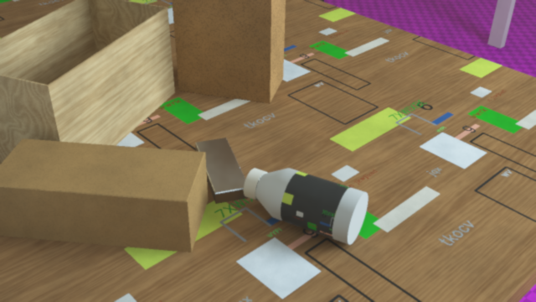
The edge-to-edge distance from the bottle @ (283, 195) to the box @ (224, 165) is 0.5cm.
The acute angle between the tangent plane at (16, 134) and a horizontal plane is 90°.
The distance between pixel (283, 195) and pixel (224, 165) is 10.9cm.
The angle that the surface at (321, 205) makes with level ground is 49°.
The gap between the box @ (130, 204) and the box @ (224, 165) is 0.6cm.
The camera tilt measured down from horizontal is 34°.
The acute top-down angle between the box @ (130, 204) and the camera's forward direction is 84°.
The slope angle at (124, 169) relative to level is 0°.
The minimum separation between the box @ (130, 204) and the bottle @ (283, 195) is 3.9cm.
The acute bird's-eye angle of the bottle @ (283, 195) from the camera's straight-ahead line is 62°.
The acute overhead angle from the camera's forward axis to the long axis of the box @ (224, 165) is 18°.
